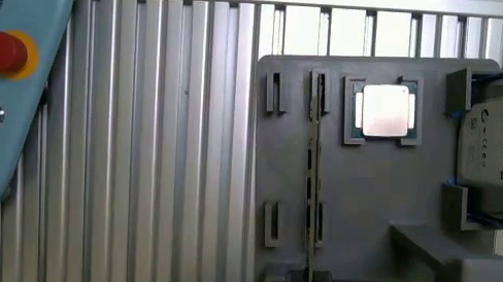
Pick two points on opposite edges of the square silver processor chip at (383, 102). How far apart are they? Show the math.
True size ≈ 4.2 cm
Opposite edges: (383, 84), (383, 136)
Apparent size = 136 - 84 = 52 px
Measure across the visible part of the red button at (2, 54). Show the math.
True size ≈ 2.8 cm
Opposite edges: (2, 32), (2, 72)
Apparent size = 72 - 32 = 40 px
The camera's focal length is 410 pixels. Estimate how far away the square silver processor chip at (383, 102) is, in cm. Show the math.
Distance from the camera = focal length · true size / apparent size = 410 · 4.2 / 52 = 33.1 cm
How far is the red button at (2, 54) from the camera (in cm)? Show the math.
Distance from the camera = focal length · true size / apparent size = 410 · 2.8 / 40 = 28.7 cm
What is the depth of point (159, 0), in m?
0.347
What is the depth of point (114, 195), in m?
0.354
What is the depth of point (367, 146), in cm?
34.5
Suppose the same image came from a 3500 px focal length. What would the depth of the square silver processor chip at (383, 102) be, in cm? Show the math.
Distance from the camera = focal length · true size / apparent size = 3500 · 4.2 / 52 = 282.7 cm
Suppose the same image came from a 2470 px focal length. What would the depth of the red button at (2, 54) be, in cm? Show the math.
Distance from the camera = focal length · true size / apparent size = 2470 · 2.8 / 40 = 172.9 cm
